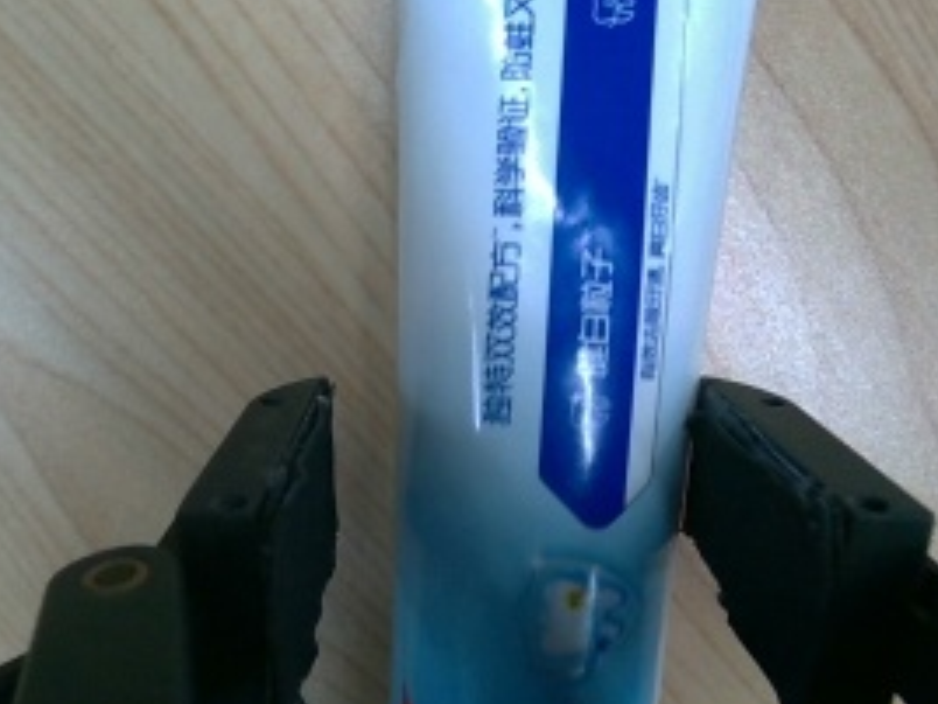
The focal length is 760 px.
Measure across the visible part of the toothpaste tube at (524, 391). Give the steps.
Physical span ≈ 3.3 cm
Endpoints: (402, 390), (692, 393)
Apparent span = √((692 − 402)² + (393 − 390)²) = 290 px
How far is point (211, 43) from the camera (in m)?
0.115
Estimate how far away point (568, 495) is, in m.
0.080
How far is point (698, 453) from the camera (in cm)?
8.9
